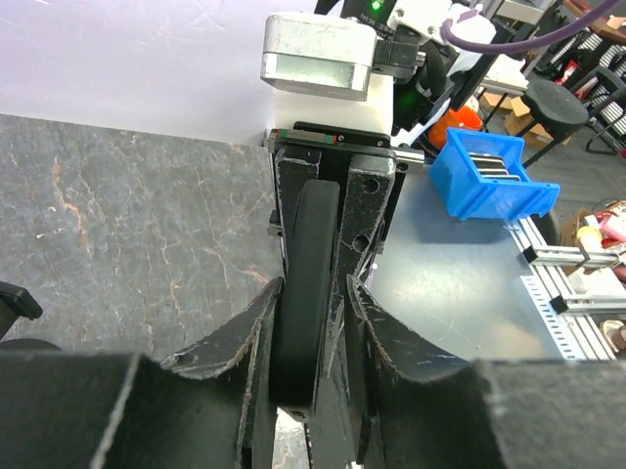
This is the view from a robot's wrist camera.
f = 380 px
**please estimate depth for pixel (259,101)
(1) 710mm
(2) 1098mm**
1

**Estimate the distance that separates pixel (212,362) and pixel (288,162).
(1) 67mm
(2) 126mm**
2

**Tell which is farther away: pixel (212,362) or pixel (288,162).
(1) pixel (212,362)
(2) pixel (288,162)**
2

**Is the separation between pixel (13,164) and the camera under 300mm?
(1) No
(2) Yes**
1

**Estimate the distance from the camera to pixel (230,109).
(1) 3008mm
(2) 712mm
(3) 1151mm
(4) 1861mm**
2

